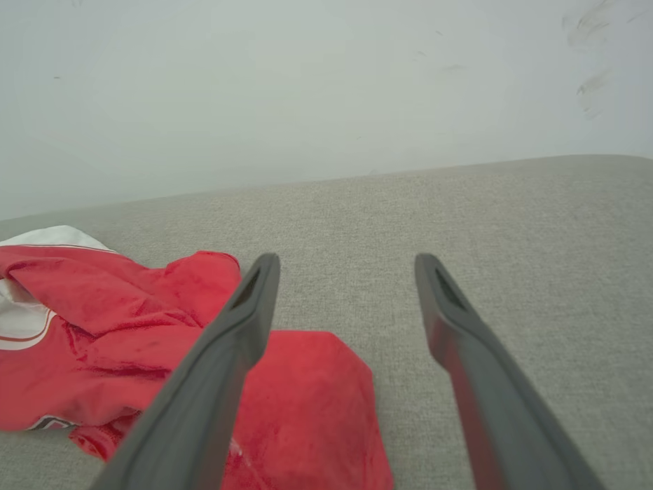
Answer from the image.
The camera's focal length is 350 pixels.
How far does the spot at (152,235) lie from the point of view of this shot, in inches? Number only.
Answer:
14.9
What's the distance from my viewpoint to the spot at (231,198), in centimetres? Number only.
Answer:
43.3
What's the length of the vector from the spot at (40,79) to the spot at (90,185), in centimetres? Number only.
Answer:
20.1
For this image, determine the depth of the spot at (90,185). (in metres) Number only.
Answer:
0.696
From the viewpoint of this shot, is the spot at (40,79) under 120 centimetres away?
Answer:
yes
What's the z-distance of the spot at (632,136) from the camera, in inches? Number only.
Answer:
20.4
